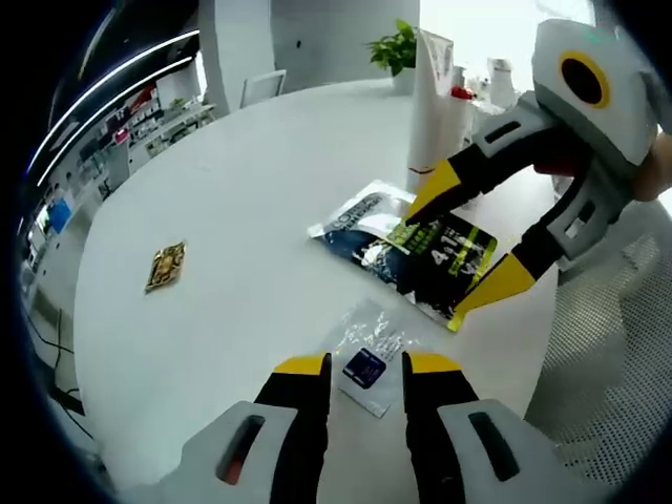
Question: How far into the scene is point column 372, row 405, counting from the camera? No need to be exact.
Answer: 0.12 m.

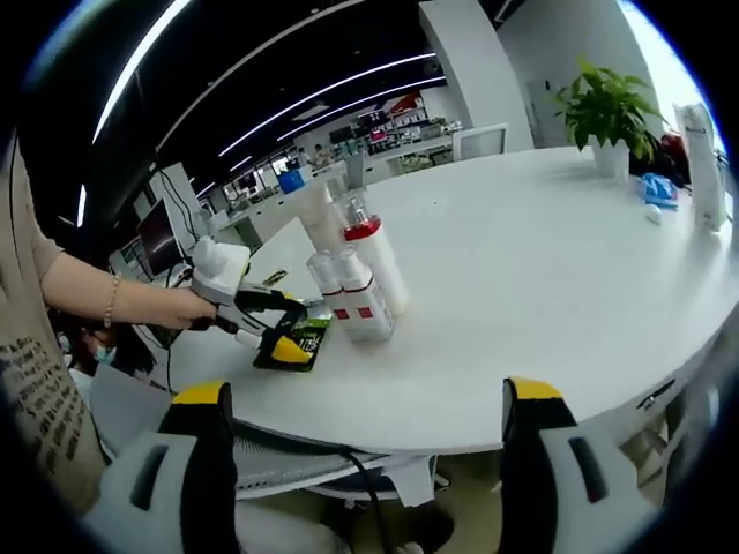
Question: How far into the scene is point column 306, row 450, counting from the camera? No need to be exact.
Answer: 0.20 m.

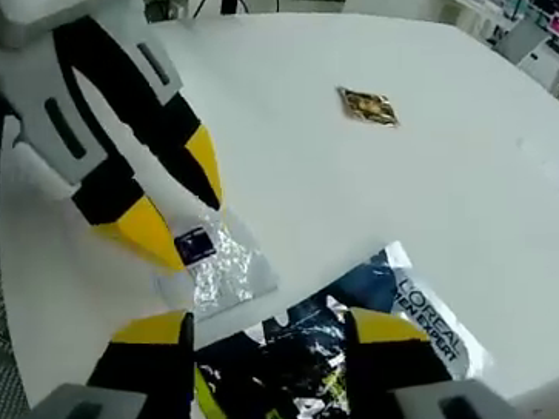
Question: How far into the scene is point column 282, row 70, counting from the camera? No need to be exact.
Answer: 0.36 m.

